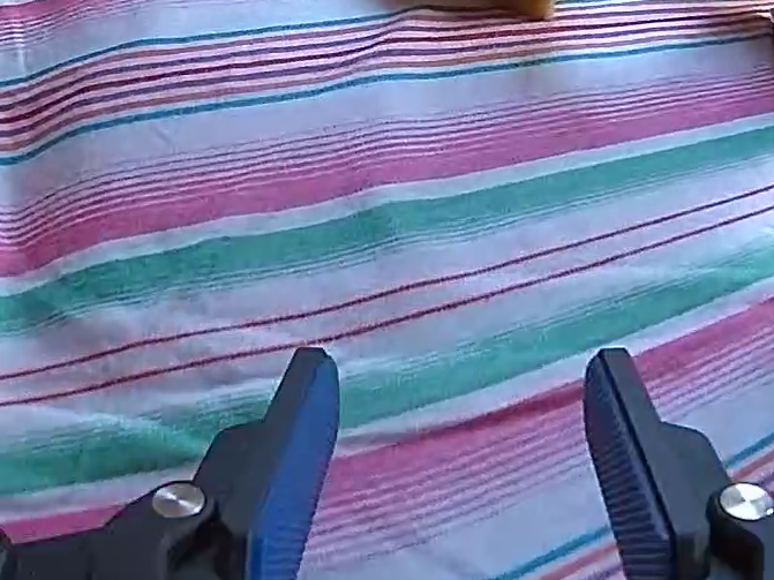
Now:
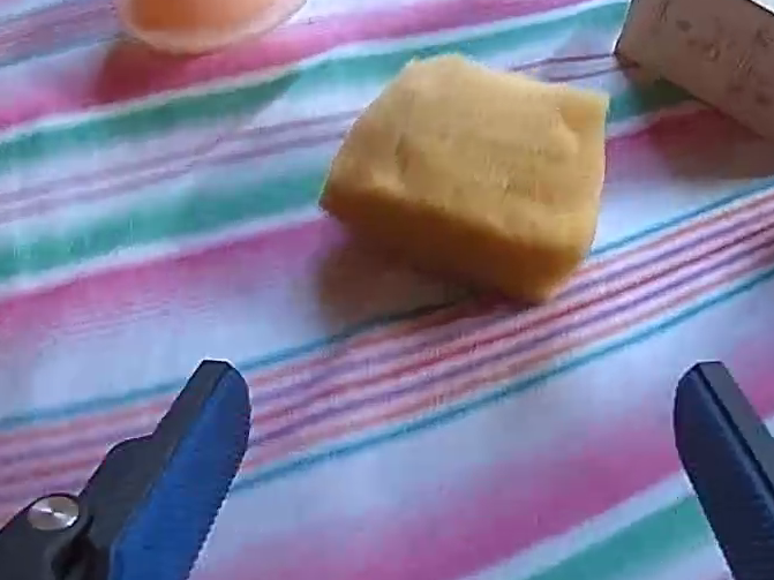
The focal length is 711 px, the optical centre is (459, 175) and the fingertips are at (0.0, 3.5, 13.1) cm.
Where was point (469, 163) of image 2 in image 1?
out of view
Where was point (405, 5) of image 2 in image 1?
out of view
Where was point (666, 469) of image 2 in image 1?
[633, 136]
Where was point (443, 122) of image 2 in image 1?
out of view
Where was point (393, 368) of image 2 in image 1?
[436, 35]
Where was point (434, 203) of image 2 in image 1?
out of view
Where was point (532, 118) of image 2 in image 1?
out of view
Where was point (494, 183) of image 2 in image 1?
out of view
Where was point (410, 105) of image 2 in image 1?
out of view
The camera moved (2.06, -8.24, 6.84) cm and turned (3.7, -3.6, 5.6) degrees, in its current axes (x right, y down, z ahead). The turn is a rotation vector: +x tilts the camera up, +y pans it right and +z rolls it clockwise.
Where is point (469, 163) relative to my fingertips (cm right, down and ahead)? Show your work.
In image 1: out of view, so can't triangulate
Estimated depth ≈ 18.7 cm
Right of the camera = (x - centre x) × depth / focal length = (469 - 459) × 18.7 / 711 = 0.3 cm
Down from the camera = (y - centre y) × depth / focal length = (163 - 175) × 18.7 / 711 = -0.3 cm
Offset = (right, down, depth) - fingertips = (0.3, -0.3, 18.7) - (0.0, 3.5, 13.1) = (0.3, -3.8, 5.6) cm
Between the fingers? no
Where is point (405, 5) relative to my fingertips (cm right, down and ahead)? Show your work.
In image 1: out of view, so can't triangulate
Estimated depth ≈ 27.6 cm
Right of the camera ≈ -2.2 cm
Down from the camera ≈ -6.8 cm
Offset = (right, down, depth) - fingertips = (-2.2, -6.8, 27.6) - (0.0, 3.5, 13.1) = (-2.2, -10.3, 14.5) cm
Between the fingers? no
